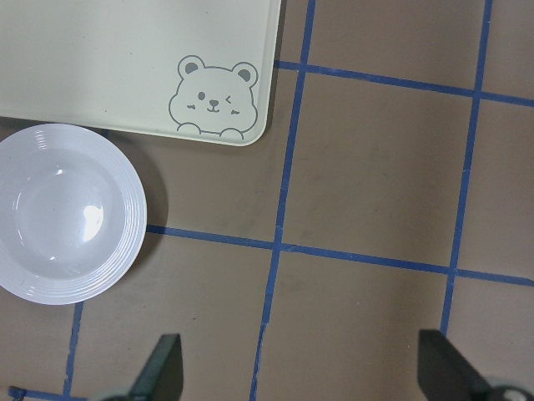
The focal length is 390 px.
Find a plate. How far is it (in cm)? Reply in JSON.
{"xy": [62, 214], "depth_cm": 50.3}
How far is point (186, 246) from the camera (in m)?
0.512
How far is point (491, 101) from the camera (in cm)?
51.6
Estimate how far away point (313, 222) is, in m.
0.515
